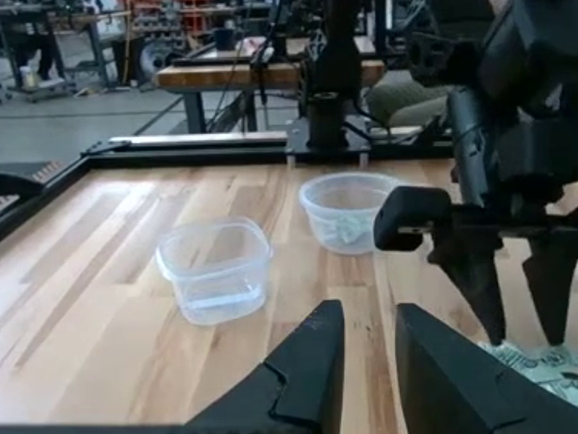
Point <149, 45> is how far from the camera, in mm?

4052 millimetres.

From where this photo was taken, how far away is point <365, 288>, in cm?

43.8 centimetres.

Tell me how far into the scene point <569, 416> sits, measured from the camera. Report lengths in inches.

2.3 inches.

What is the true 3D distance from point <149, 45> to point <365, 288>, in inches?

159.1 inches.

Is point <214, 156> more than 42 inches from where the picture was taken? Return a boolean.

False

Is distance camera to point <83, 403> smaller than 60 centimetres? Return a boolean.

True

